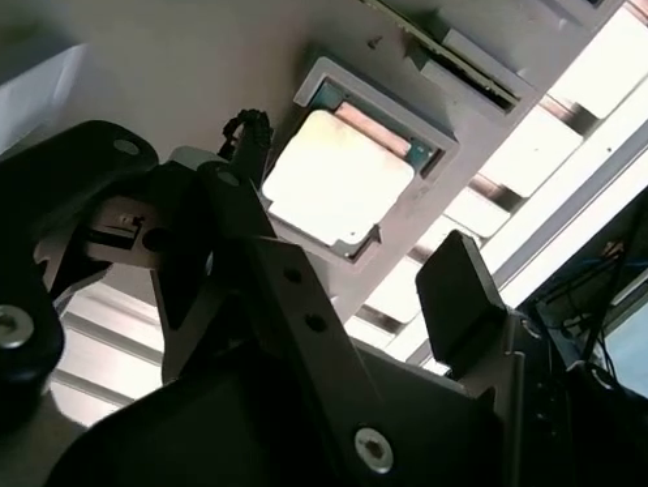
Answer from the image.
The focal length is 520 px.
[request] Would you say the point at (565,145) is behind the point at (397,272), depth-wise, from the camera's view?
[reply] no
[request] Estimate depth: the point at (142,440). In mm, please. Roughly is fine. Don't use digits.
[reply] sixty-one millimetres
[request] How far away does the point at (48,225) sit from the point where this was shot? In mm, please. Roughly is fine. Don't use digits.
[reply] eighty-one millimetres
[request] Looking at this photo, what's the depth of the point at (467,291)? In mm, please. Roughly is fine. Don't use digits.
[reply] one hundred thirty-five millimetres
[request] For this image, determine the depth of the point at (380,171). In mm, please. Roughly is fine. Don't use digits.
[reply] one hundred seventy-seven millimetres
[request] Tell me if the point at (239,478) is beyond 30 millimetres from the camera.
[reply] yes
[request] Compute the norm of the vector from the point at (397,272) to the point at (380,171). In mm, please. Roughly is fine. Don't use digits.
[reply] sixty-five millimetres
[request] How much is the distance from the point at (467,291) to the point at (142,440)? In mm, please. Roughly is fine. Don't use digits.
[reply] ninety-six millimetres
